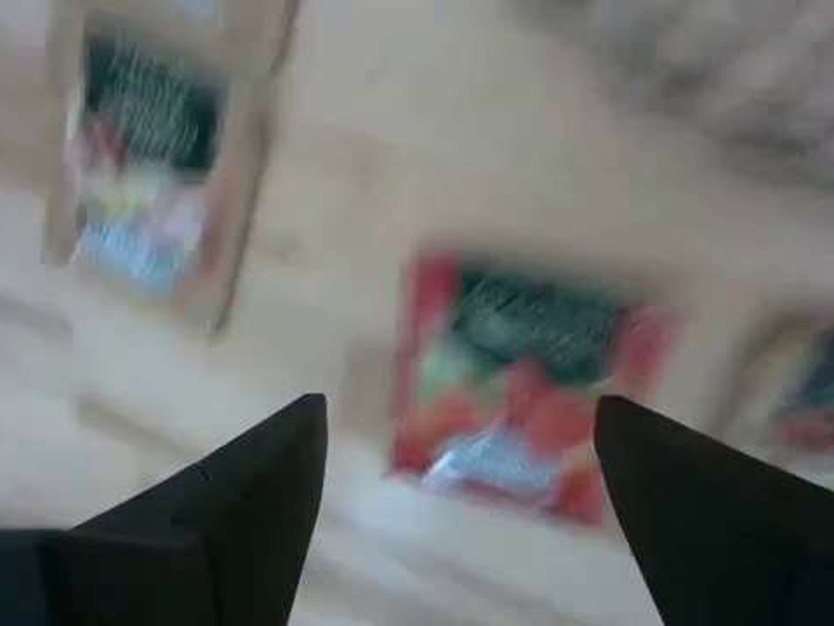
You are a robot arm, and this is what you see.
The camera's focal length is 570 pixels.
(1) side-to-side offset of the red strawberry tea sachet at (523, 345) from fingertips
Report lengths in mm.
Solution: right by 19 mm
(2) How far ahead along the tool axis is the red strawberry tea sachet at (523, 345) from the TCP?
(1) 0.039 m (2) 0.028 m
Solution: (1)
